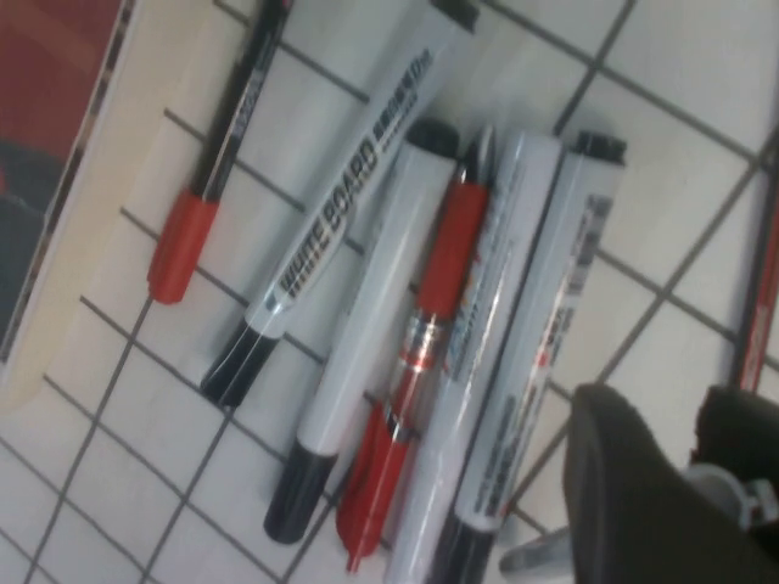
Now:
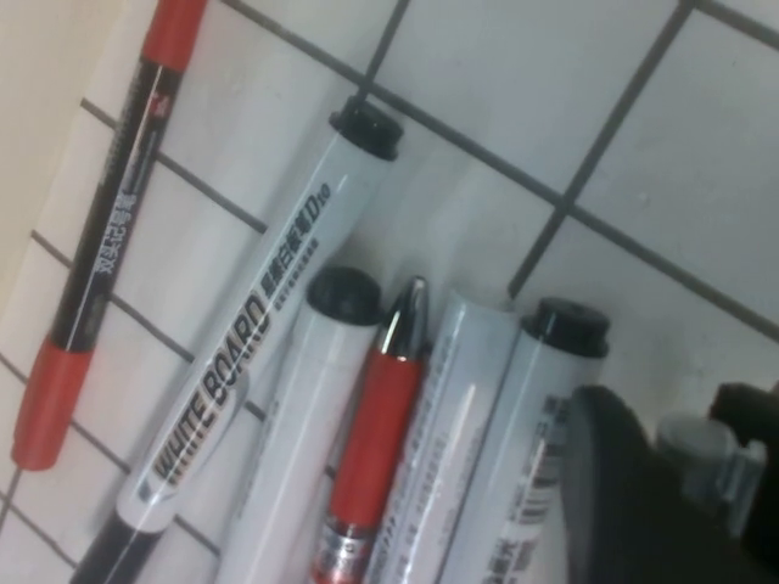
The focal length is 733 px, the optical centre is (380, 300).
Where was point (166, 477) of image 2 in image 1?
[287, 290]
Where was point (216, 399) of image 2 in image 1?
[331, 225]
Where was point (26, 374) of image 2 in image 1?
[157, 231]
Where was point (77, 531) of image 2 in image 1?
[196, 356]
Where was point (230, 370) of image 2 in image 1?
[344, 200]
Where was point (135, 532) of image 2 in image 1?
[259, 337]
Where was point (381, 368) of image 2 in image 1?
[460, 192]
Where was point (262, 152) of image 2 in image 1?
[365, 37]
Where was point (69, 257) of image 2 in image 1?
[201, 130]
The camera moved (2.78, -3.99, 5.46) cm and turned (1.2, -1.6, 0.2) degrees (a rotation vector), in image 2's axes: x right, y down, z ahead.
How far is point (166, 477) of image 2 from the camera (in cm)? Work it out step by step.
Match in image 1: (287, 290)
Lens distortion: small
Without the rotation = (287, 290) rotated by (-1.2, 1.6, -0.2) degrees = (308, 306)
Shift in y = 306 - 477 = -171 px
Pixels from centre = 306 - 300 = 6 px
Depth = (focal length * move down - pixels from centre * move ahead) / shift = (733 * (-3.99) - 6 * 5.46) / (-171) = (-2924.67 - 32.76) / (-171) = -2957.43 / (-171) = 17.3 cm
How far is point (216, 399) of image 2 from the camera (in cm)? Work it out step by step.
Match in image 1: (331, 225)
Lens distortion: small
Without the rotation = (331, 225) rotated by (-1.2, 1.6, -0.2) degrees = (351, 241)
Shift in y = 241 - 399 = -158 px
Pixels from centre = 241 - 300 = -59 px
Depth = (focal length * move down - pixels from centre * move ahead) / shift = (733 * (-3.99) - (-59) * 5.46) / (-158) = (-2924.67 - (-322.14)) / (-158) = -2602.53 / (-158) = 16.5 cm
